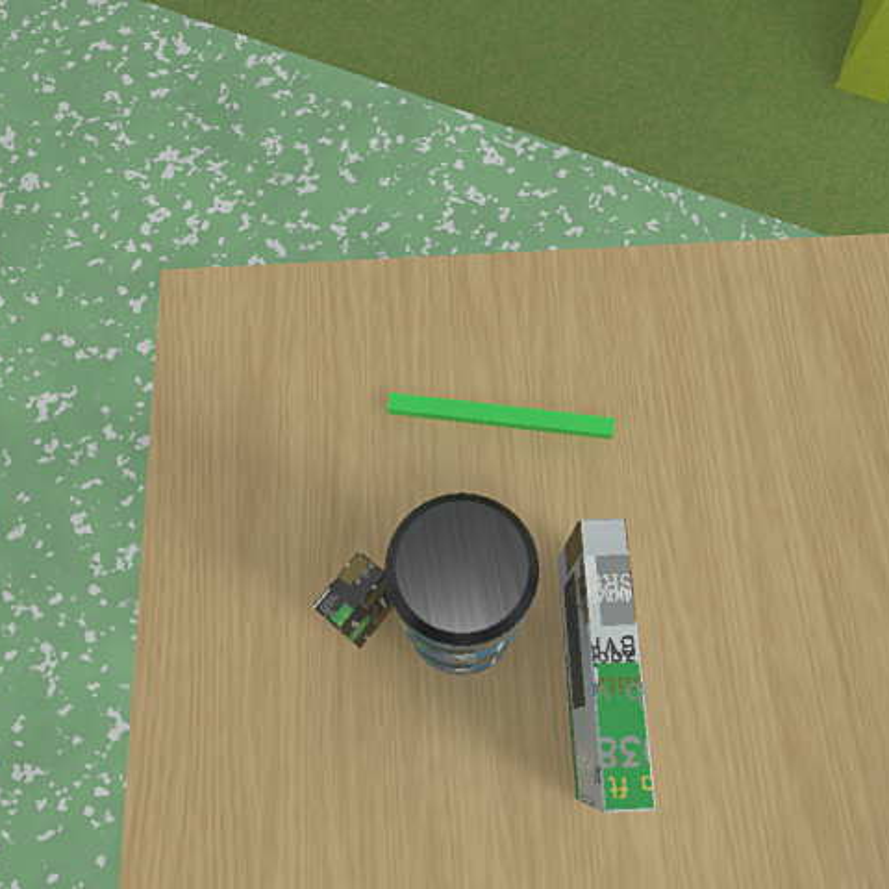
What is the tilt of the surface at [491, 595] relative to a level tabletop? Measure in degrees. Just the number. 0
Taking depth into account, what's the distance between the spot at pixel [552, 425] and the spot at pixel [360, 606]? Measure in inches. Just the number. 6
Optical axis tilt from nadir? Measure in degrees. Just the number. 19
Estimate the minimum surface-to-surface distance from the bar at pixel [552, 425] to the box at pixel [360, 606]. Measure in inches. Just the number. 4
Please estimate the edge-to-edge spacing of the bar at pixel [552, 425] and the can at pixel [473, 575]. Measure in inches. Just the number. 3
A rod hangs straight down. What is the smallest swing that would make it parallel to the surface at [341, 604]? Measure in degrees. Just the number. 89
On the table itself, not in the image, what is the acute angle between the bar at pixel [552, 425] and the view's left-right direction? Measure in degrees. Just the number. 7
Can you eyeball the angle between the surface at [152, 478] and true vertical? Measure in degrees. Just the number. 88
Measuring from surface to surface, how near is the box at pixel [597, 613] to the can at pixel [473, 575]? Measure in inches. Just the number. 1
